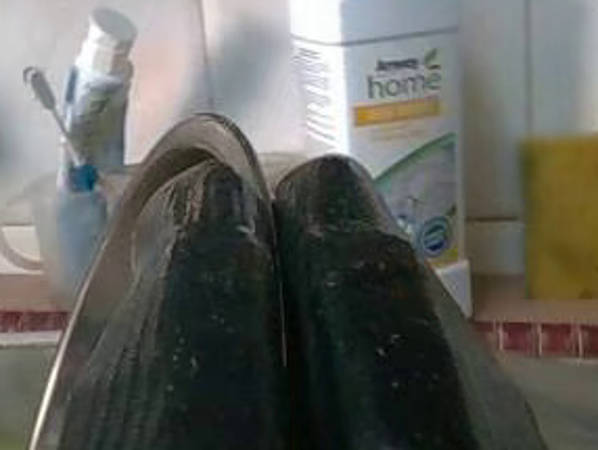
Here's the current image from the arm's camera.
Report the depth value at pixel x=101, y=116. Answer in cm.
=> 47.1
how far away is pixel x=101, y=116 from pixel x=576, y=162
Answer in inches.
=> 10.3
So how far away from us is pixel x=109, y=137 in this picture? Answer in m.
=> 0.488
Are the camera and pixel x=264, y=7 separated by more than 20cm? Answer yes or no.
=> Yes.
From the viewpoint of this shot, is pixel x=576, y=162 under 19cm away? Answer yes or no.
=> No.
